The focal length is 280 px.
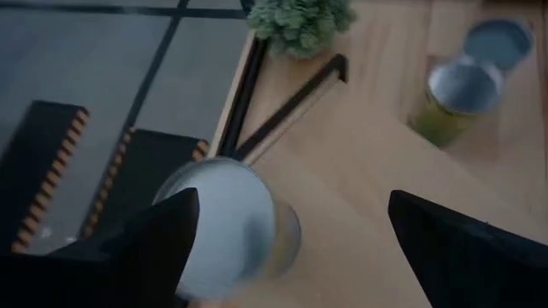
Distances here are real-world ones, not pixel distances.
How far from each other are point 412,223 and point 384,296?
131mm

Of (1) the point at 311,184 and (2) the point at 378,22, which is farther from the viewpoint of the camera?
(2) the point at 378,22

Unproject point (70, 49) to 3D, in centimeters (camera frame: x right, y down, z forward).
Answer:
(-140.3, -71.9, 191.8)

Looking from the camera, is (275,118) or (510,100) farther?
(510,100)

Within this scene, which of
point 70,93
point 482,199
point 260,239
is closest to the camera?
point 260,239

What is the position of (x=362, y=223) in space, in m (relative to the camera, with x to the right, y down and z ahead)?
(0.067, 0.054, 0.213)

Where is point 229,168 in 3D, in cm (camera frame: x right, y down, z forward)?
(-2.3, 0.8, 14.5)

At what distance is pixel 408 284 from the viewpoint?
0.633 ft

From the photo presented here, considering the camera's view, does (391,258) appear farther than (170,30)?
No

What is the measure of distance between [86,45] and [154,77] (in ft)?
2.22

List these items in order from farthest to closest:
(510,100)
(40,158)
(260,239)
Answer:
(40,158)
(510,100)
(260,239)

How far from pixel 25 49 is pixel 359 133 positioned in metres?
2.69

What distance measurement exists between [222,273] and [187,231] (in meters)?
0.04

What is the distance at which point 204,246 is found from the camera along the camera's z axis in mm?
134

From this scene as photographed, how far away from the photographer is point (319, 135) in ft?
0.80

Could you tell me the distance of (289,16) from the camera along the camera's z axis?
1.103 feet

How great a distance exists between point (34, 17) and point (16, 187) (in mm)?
1404

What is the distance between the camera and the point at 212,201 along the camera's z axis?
0.14 meters

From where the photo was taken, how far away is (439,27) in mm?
415

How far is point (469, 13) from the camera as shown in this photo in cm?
41.2

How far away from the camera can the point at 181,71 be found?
1624mm

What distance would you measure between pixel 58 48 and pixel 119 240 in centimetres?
251.1

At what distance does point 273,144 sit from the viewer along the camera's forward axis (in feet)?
0.82
